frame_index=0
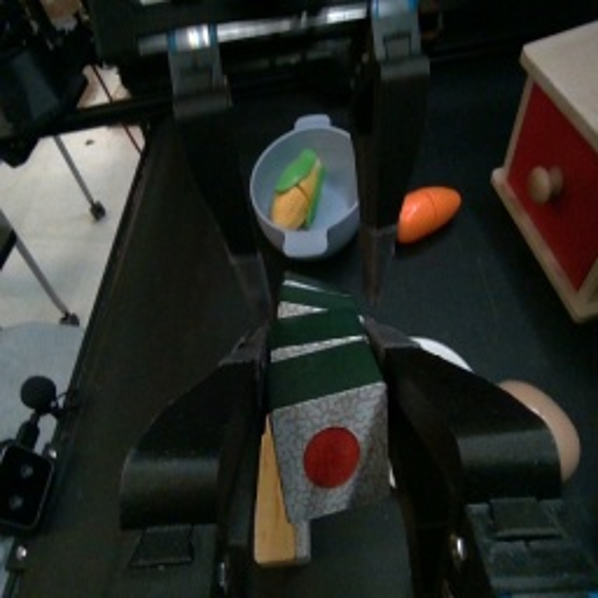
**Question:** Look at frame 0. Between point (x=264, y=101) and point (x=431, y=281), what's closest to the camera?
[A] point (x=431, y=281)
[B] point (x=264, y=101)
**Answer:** A

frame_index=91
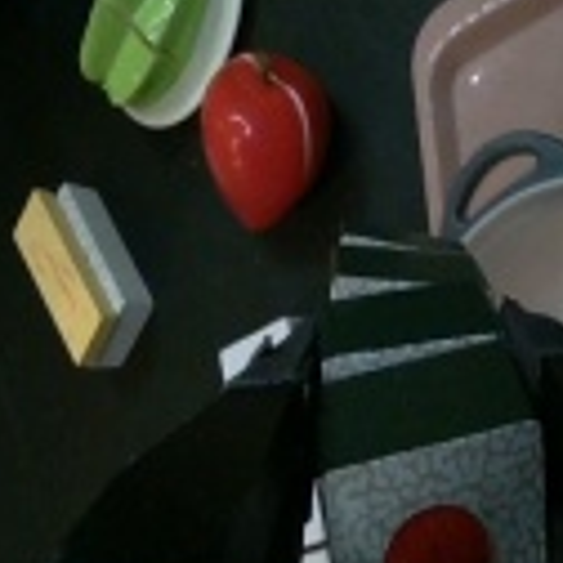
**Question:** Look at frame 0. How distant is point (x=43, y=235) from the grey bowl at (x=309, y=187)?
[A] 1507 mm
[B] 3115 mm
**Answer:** A

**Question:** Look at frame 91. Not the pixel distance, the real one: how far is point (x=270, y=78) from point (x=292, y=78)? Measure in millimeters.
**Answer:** 10 mm

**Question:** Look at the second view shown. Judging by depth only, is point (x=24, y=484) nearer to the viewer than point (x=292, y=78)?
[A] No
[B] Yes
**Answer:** A

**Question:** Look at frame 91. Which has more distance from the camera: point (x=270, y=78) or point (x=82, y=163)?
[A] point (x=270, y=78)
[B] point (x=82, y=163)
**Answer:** B

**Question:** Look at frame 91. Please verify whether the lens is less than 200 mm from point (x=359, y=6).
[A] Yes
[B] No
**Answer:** B

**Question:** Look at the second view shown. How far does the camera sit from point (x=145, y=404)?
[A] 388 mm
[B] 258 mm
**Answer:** A

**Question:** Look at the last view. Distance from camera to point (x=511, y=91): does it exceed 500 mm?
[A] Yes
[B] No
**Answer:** B

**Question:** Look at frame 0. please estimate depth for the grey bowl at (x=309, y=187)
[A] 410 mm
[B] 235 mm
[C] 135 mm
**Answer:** A

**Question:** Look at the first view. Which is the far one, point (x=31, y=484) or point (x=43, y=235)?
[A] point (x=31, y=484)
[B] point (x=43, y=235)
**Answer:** B

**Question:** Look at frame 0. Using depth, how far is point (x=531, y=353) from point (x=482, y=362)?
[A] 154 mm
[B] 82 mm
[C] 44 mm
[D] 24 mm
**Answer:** C

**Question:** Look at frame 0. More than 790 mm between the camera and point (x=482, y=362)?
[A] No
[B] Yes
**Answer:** A

